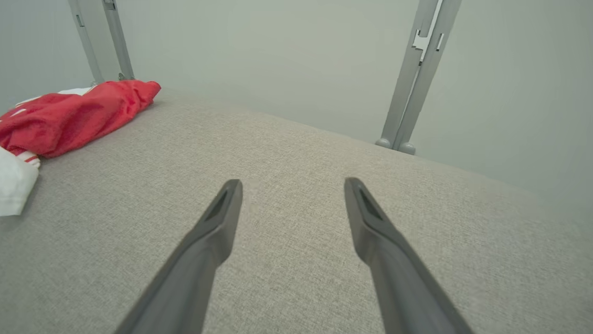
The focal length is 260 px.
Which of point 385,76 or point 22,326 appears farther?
point 385,76

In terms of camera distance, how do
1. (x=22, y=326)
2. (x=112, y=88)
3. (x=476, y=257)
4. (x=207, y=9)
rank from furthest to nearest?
(x=207, y=9), (x=112, y=88), (x=476, y=257), (x=22, y=326)

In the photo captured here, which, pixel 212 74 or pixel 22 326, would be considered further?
pixel 212 74

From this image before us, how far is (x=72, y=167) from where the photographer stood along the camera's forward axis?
0.283 meters

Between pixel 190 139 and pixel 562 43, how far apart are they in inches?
25.46

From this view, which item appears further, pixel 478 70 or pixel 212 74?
pixel 212 74

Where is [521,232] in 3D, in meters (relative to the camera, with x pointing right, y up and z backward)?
(0.222, -0.065, -0.260)

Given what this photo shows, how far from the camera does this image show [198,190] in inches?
10.38

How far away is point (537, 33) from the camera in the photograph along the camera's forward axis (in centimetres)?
46.1

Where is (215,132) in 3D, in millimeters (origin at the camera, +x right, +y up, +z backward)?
(-117, 50, -370)

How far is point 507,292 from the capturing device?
0.663 feet

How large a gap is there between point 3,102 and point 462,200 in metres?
1.077

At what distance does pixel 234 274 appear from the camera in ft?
0.637

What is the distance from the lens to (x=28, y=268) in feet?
0.622

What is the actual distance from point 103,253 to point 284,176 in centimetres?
18.3

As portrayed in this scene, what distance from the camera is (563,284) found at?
8.39 inches

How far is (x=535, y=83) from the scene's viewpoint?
49.7cm

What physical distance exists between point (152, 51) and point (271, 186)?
842 millimetres

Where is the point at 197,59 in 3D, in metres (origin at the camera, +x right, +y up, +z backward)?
(-0.308, 0.335, -0.789)

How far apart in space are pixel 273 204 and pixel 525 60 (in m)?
0.559

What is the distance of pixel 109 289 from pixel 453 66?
0.658 metres

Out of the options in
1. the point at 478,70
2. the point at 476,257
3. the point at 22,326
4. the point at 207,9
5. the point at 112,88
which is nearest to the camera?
the point at 22,326

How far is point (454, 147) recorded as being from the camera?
61.9 cm
